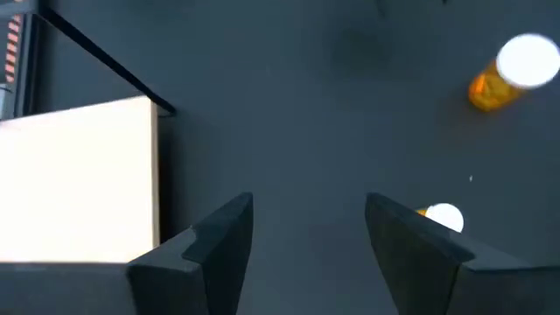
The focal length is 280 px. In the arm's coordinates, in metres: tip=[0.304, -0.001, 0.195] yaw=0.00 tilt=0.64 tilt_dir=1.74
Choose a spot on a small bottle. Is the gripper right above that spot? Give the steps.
Small bottle: at (523, 68)
Going straight down, the gripper lands at: (316, 230)
Error right in the picture ≈ 0.181 m
Error up in the picture ≈ 0.129 m
Picture right, in the arm's axes = (cos(yaw), sin(yaw)) = (cos(0.00), sin(0.00)) = (1.000, 0.000)
Picture up, in the arm's axes = (-sin(yaw), cos(yaw)) = (0.000, 1.000)
Move = error right × picture right + error up × picture up = 0.181 × (1.000, 0.000) + 0.129 × (0.000, 1.000) = (0.181, 0.129) m
New position = tip + move = (0.304, -0.001) + (0.181, 0.129) = (0.485, 0.128) m
Distance to move = √(0.181² + 0.129²) = 0.222 m
Lined up (within 0.02 m)? 0.222 ≥ 0.02, so no
